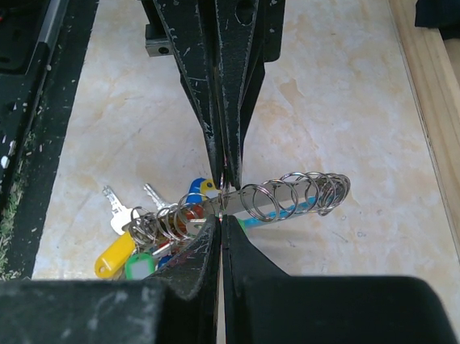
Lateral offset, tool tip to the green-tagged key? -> 0.065 m to the left
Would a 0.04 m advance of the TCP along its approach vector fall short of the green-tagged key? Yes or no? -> No
